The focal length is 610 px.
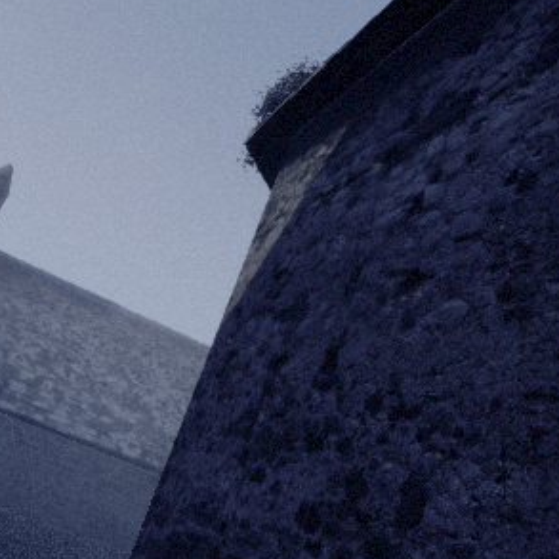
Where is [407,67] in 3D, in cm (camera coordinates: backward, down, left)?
(-581, -213, -129)

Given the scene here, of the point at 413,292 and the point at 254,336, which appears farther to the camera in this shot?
the point at 254,336

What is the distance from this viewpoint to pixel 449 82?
4.86 m

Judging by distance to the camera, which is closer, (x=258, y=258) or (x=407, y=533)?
(x=407, y=533)

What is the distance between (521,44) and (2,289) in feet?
93.3

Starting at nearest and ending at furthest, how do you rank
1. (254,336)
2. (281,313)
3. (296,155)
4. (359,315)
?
(359,315) → (281,313) → (254,336) → (296,155)

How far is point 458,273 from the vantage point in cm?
379

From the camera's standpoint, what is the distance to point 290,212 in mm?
7154

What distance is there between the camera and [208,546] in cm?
536

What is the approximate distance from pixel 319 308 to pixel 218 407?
6.00ft

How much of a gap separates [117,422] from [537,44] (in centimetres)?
2505

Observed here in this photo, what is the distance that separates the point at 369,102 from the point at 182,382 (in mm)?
25910

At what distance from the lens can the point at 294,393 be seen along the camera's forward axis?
5.09 meters

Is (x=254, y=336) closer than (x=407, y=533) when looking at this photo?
No

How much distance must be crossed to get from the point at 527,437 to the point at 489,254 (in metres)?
1.07

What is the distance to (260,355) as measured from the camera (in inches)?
240

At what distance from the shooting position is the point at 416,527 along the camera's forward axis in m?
3.38

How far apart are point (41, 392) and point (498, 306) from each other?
81.1ft

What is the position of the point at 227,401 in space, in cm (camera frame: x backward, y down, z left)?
(-636, 112, 50)

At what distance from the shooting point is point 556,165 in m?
3.36

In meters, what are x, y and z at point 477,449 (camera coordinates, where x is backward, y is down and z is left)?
(-3.19, 0.78, -0.96)

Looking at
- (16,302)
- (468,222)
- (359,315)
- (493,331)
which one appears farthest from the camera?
(16,302)

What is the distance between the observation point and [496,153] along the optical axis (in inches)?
152
